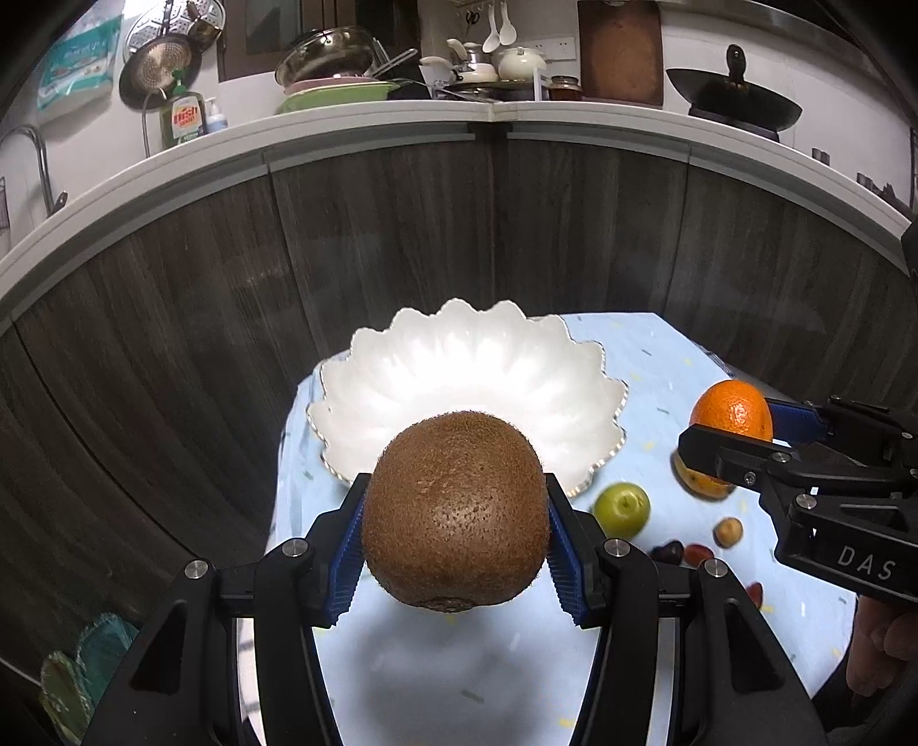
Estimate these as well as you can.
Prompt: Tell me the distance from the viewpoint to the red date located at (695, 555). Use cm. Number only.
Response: 21.5

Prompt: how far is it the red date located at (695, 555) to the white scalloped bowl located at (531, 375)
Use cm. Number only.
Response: 25.7

